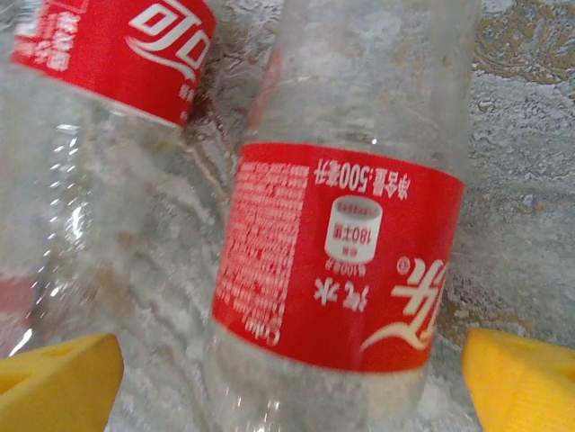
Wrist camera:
What distance is the surface at x=225, y=15 from the camera at? In mm, please.
157 mm
Which is further off, the red-labelled bottle located at x=341, y=261 or the surface at x=39, y=104?
The surface at x=39, y=104
What depth does the camera see the surface at x=168, y=175 at? In mm, please.
165 mm
What is the depth value of the surface at x=283, y=243? In mm, please.
75 mm
